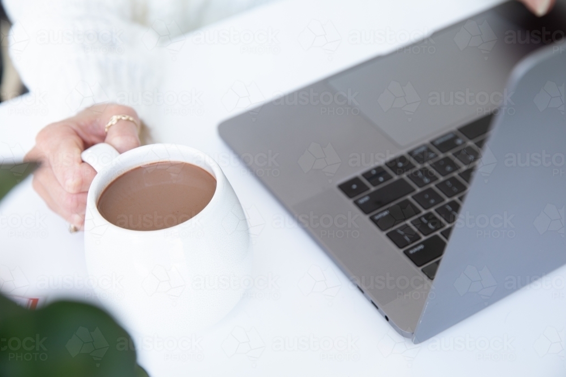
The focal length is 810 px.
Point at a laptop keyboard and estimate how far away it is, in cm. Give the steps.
Location: (421, 193)
Opposite edges: (387, 235), (490, 115)
Apparent size = √((490 − 387)² + (235 − 115)²) = 158 px
Physical size ≈ 11.3 cm
Depth = focal length × physical size ÷ apparent size = 810 × 11.3 ÷ 158 = 57.9 cm
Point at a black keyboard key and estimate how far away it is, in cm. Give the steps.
Location: (384, 195)
Opposite edges: (358, 206), (410, 185)
Apparent size = √((410 − 358)² + (206 − 185)²) = 56 px
Physical size ≈ 4.0 cm
Depth = focal length × physical size ÷ apparent size = 810 × 4.0 ÷ 56 = 57.9 cm
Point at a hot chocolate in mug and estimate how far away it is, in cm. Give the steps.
Location: (167, 255)
Opposite edges: (103, 143), (205, 326)
Apparent size = √((205 − 103)² + (326 − 143)²) = 210 px
Physical size ≈ 12.4 cm
Depth = focal length × physical size ÷ apparent size = 810 × 12.4 ÷ 210 = 47.8 cm
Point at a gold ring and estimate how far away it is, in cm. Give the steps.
Location: (120, 118)
Opposite edges: (106, 123), (136, 120)
Apparent size = √((136 − 106)² + (123 − 120)²) = 30 px
Physical size ≈ 2.3 cm
Depth = focal length × physical size ÷ apparent size = 810 × 2.3 ÷ 30 = 62.1 cm
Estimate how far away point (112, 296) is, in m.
0.482
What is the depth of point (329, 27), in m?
0.778
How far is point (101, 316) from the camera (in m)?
0.295
